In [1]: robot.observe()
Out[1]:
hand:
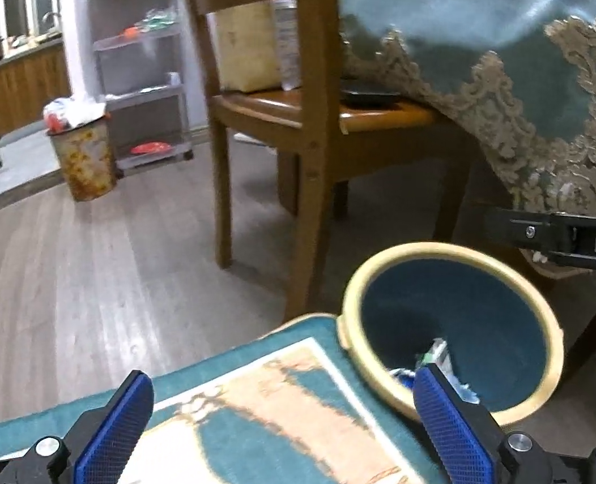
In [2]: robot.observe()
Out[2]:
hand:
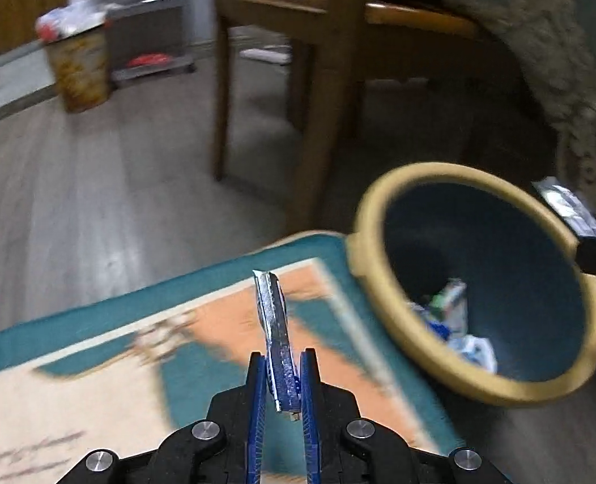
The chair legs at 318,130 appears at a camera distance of 388 mm.
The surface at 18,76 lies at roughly 1484 mm from the camera.
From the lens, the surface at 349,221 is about 681 mm away.
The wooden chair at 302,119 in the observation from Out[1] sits 405 mm from the camera.
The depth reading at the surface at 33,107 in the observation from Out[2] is 1077 mm.
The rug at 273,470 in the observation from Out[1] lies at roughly 240 mm from the camera.
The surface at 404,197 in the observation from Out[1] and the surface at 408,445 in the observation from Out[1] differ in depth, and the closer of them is the surface at 408,445 in the observation from Out[1].
